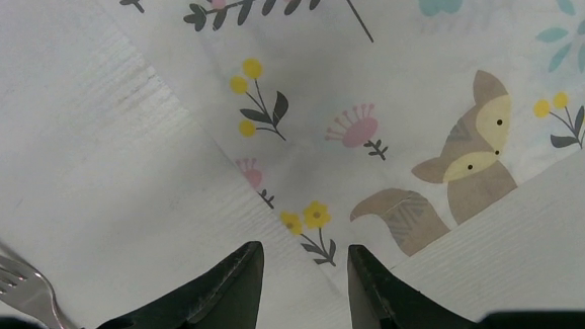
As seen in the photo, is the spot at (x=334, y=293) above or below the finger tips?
Below.
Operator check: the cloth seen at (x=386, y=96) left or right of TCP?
Right.
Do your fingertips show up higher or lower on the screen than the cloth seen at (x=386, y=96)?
Lower.
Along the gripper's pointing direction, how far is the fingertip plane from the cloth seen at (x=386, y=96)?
2.6 inches.
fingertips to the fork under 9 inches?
Yes.
